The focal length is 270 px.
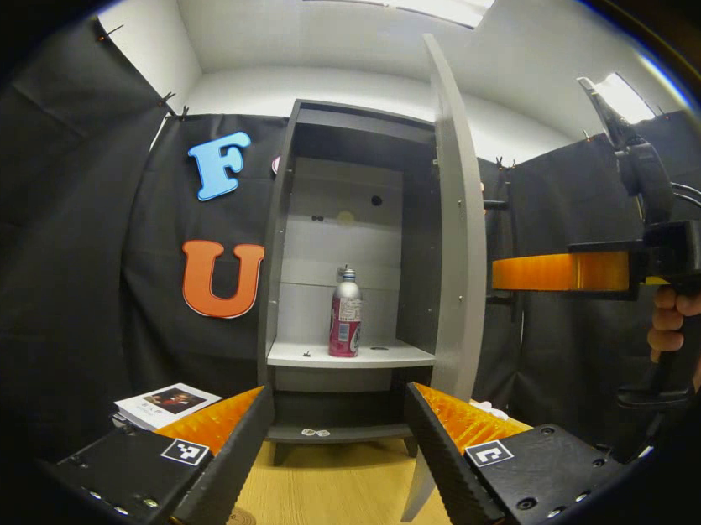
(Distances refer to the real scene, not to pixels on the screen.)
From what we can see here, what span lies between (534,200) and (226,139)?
1342 mm

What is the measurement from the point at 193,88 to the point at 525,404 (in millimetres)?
2663

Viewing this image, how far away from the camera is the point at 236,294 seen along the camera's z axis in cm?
81.5

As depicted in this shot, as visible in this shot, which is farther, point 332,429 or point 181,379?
point 181,379

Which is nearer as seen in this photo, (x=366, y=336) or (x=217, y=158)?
(x=366, y=336)

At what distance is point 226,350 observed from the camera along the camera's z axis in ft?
2.505

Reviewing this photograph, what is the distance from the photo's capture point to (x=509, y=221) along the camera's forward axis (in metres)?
1.084

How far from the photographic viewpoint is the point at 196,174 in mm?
876

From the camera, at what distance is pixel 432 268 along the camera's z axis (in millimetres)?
568

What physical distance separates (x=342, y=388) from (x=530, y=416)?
99.1 cm

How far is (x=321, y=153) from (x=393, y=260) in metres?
0.408

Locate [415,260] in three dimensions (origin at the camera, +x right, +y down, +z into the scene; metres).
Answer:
(0.165, -0.006, 0.664)

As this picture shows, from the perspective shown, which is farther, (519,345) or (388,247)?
(519,345)

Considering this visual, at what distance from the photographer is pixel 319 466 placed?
17.73 inches

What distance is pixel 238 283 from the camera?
82.6 cm

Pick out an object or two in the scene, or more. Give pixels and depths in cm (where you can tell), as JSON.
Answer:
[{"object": "coaster", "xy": [239, 519]}, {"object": "desk", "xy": [325, 503]}, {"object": "open cabinet", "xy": [350, 243], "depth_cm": 75.6}, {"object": "bottle", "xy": [345, 314], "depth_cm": 49.2}]

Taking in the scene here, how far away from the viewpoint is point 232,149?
0.941m

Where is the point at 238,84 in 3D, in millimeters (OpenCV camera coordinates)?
(-653, -1210, 1158)
